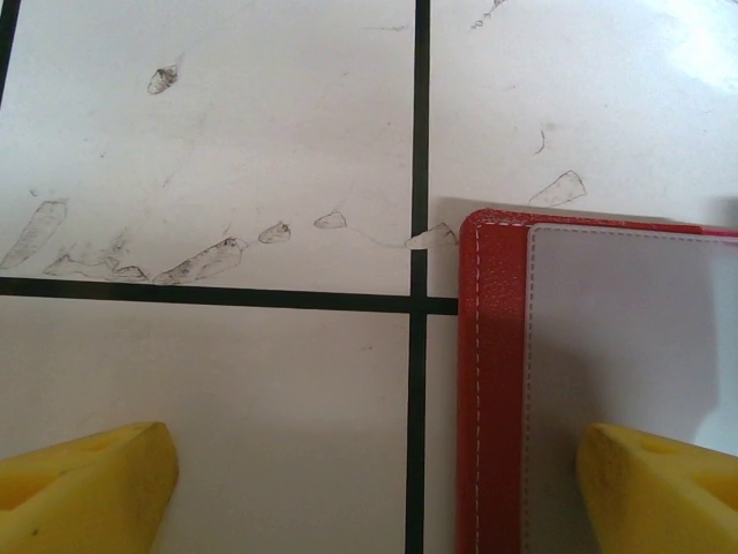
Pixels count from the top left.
Q1. The spot at pixel (x=650, y=158) to the spot at pixel (x=376, y=214), how far in mm?
A1. Roughly 72 mm in a straight line.

Q2. How far back from the lens is the spot at pixel (x=75, y=25) in mm?
A2. Maybe 109 mm.

Q3. In this picture, how far from the camera is the spot at pixel (x=656, y=281) in mm?
A3. Close to 104 mm.

